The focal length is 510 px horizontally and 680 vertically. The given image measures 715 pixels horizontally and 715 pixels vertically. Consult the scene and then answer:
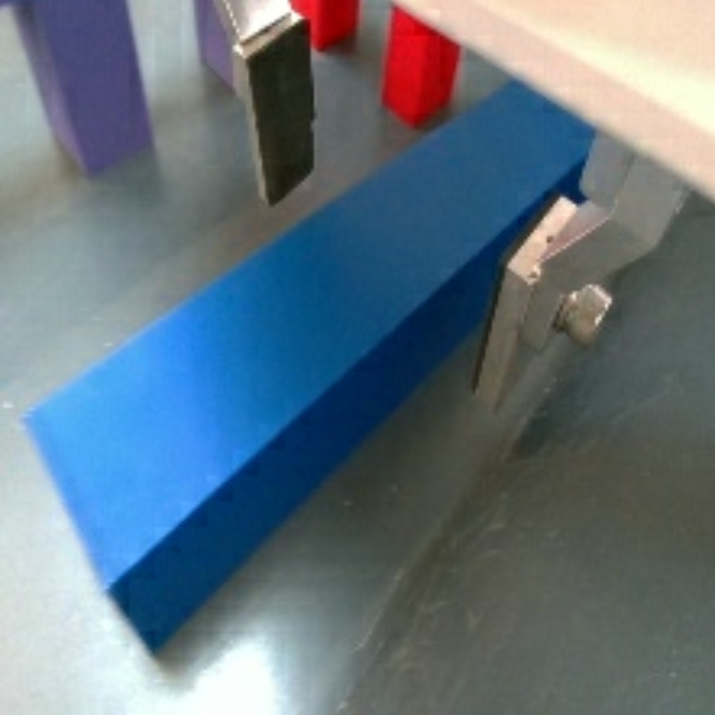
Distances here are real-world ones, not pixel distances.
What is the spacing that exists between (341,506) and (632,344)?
0.10m

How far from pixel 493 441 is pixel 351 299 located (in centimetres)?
6.1

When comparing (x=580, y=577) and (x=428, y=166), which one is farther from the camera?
(x=428, y=166)

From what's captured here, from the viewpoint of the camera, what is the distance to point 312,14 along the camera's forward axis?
0.25 metres

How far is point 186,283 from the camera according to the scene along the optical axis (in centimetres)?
17.8

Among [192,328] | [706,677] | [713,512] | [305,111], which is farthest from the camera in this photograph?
[305,111]

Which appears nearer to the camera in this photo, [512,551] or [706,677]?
[706,677]

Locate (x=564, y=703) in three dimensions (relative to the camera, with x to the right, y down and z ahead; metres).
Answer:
(0.036, 0.045, 0.087)

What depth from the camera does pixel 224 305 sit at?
0.13 metres

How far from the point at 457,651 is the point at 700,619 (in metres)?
0.04

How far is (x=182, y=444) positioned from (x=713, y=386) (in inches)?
4.98

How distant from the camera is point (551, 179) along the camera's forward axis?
6.44 inches

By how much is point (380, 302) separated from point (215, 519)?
57mm

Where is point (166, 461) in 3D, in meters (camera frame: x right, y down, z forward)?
(-0.040, 0.016, 0.106)

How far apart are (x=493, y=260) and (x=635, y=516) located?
0.235ft

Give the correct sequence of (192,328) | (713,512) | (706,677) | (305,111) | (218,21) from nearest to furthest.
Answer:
1. (706,677)
2. (713,512)
3. (192,328)
4. (305,111)
5. (218,21)

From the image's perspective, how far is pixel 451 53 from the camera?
0.745 ft

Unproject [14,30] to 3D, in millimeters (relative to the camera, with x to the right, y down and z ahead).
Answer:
(-164, -117, 240)

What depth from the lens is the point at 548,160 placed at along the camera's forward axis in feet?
0.55

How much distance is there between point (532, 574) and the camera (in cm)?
11.0

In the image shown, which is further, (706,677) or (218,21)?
(218,21)

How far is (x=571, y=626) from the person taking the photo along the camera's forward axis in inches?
3.81

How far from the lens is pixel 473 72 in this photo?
0.26 meters
